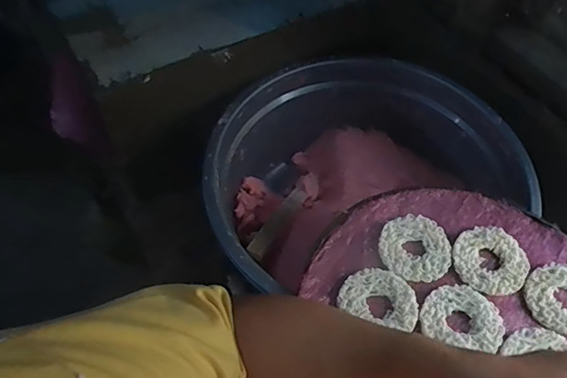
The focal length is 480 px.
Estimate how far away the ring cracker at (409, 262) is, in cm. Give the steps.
Edges: (378, 248), (451, 248)
Real size ≈ 8.1 cm
Apparent size = 451 - 378 = 73 px
Depth = focal length * real size / apparent size = 480 * 8.1 / 73 = 53.3 cm
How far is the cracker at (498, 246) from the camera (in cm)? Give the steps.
Edges: (453, 263), (530, 264)
Real size ≈ 8.5 cm
Apparent size = sqrt((530 - 453)^2 + (264 - 263)^2) = 77 px
Depth = focal length * real size / apparent size = 480 * 8.5 / 77 = 53.0 cm
